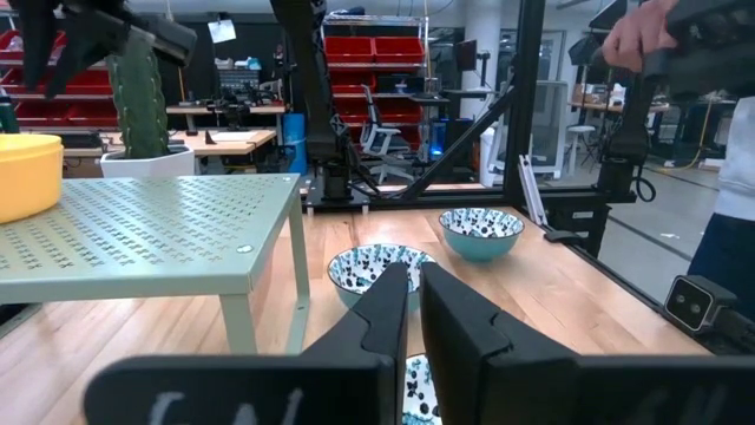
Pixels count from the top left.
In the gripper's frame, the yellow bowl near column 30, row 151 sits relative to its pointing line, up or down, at 6 millimeters up.
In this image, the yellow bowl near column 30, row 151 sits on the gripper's left.
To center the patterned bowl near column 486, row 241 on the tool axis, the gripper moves 125 millimeters right and 143 millimeters down.
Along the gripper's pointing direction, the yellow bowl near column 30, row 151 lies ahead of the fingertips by 177 millimeters.
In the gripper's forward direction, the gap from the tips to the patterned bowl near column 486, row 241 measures 356 millimeters.
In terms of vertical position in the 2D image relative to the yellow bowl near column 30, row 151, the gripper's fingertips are further down.
